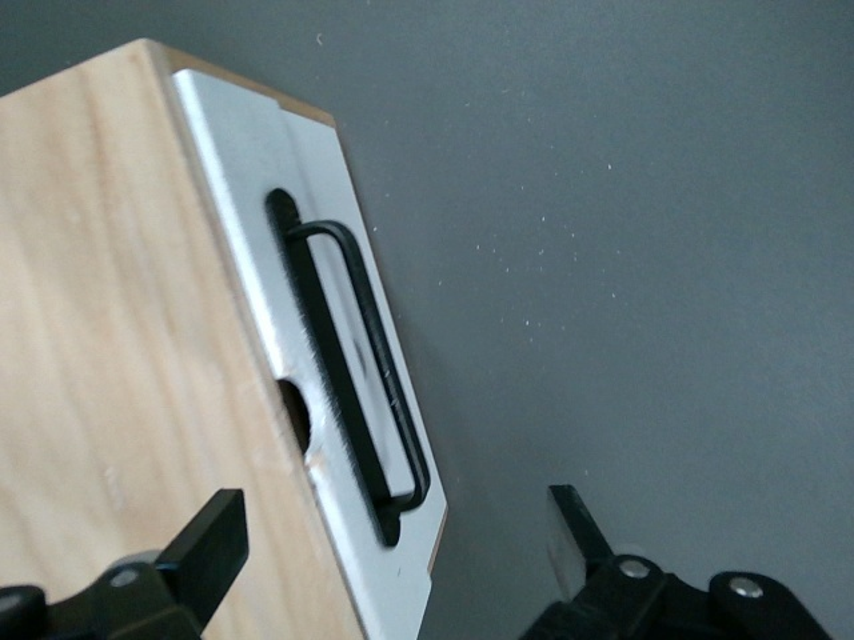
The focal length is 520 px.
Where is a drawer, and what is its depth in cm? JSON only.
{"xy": [255, 200], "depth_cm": 24.6}
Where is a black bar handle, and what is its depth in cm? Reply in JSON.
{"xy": [382, 350], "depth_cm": 26.7}
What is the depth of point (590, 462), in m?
0.434
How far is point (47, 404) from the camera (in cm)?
25.3
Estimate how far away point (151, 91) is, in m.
0.206
